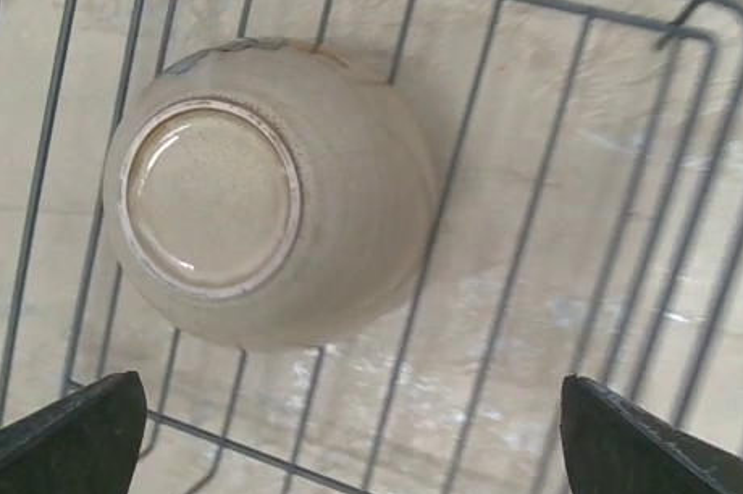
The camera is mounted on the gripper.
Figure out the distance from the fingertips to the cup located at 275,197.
around 75 mm
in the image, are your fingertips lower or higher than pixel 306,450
higher
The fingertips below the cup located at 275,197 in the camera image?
yes
